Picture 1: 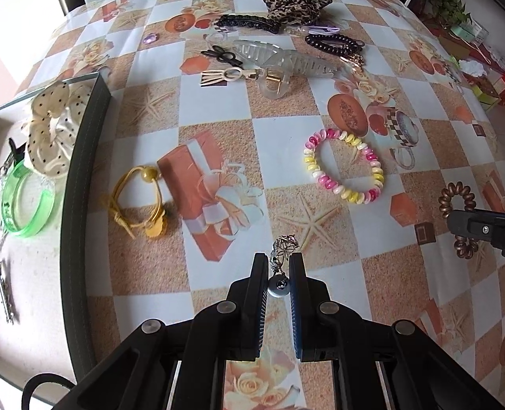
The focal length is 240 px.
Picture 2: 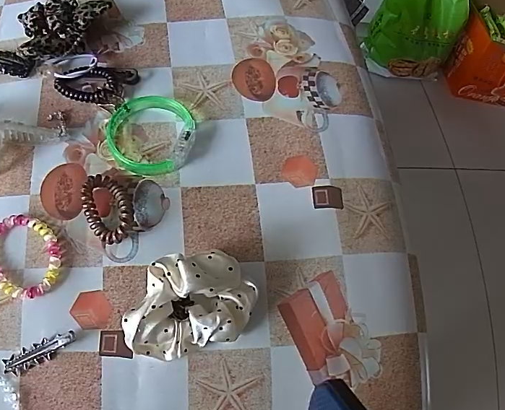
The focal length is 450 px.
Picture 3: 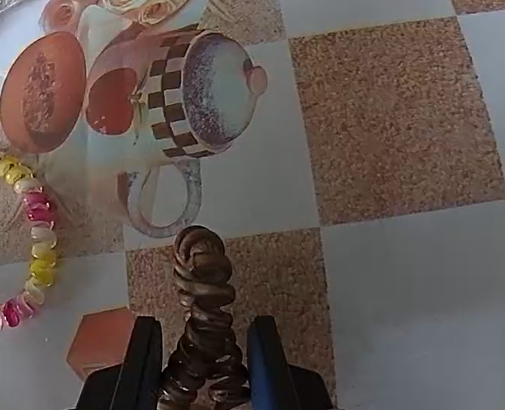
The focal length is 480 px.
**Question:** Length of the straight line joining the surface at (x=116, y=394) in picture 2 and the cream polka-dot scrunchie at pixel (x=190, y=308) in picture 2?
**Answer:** 0.084 meters

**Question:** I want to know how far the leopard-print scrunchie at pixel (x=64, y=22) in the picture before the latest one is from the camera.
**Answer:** 0.384 meters

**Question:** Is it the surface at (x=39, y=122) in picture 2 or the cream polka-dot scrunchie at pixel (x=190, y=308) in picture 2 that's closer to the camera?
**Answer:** the cream polka-dot scrunchie at pixel (x=190, y=308) in picture 2

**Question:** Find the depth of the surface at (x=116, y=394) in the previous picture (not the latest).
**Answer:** 0.288 meters

